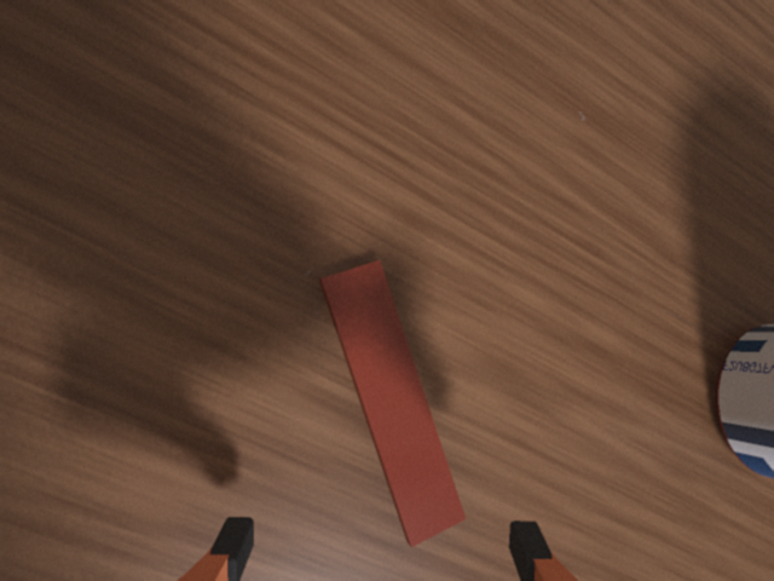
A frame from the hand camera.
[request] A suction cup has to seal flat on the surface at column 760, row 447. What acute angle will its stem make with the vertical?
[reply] Around 90 degrees.
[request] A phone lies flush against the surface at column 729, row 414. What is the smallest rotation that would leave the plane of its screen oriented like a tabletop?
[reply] Around 90 degrees.
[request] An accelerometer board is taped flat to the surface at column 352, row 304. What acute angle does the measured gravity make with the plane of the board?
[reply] Around 90 degrees.
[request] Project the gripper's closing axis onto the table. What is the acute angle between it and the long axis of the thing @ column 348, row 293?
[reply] Around 70 degrees.
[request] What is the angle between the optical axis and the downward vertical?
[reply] Around 18 degrees.
